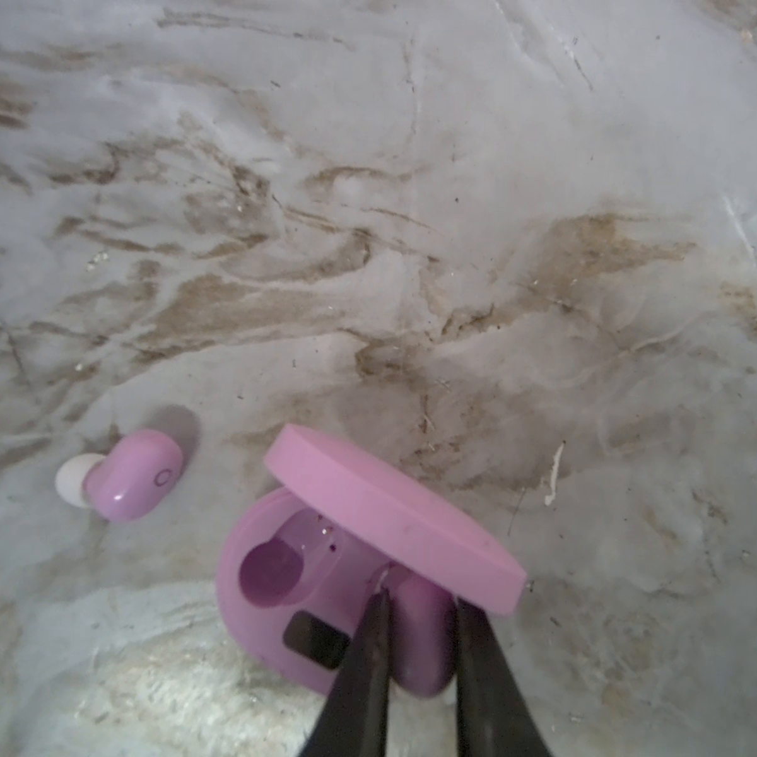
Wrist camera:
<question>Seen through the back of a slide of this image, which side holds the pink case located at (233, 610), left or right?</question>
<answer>Right</answer>
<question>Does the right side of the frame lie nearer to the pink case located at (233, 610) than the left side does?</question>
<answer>No</answer>
